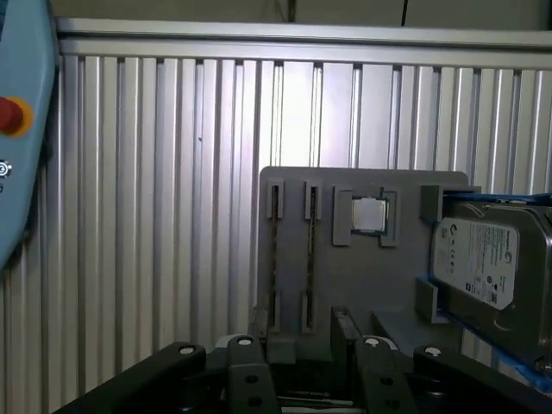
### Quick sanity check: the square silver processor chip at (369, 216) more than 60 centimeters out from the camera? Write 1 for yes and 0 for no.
0

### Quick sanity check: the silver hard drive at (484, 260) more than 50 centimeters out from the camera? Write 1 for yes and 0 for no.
0

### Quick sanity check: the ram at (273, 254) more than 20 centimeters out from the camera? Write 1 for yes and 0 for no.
1

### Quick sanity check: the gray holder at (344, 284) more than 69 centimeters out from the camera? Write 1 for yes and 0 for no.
0

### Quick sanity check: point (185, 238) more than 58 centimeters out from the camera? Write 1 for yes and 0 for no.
0

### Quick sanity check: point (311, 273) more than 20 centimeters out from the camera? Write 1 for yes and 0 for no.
1

